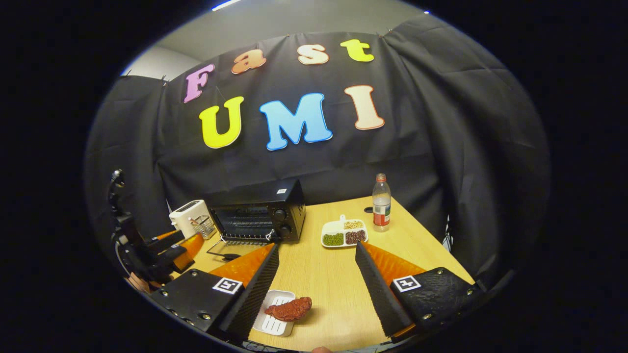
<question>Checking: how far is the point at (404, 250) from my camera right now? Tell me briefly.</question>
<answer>About 34.7 centimeters.</answer>
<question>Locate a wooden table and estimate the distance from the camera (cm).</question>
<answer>(333, 274), 32.7 centimeters</answer>
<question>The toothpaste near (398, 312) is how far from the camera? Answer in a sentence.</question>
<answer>I can't tell, because I don't see any toothpaste.</answer>
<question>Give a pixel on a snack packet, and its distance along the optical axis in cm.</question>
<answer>This photo doesn't show any snack packet.</answer>
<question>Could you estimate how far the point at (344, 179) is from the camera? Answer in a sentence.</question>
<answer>It's about 76.0 centimeters away.</answer>
